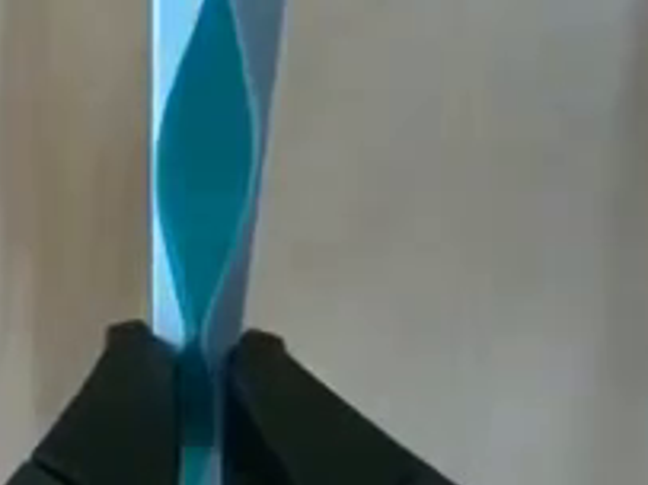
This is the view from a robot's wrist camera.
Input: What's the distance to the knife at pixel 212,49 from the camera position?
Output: 8.5 cm.
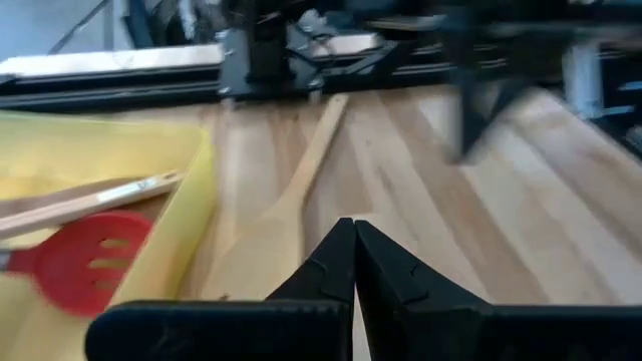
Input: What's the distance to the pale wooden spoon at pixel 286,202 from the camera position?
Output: 27.9 cm.
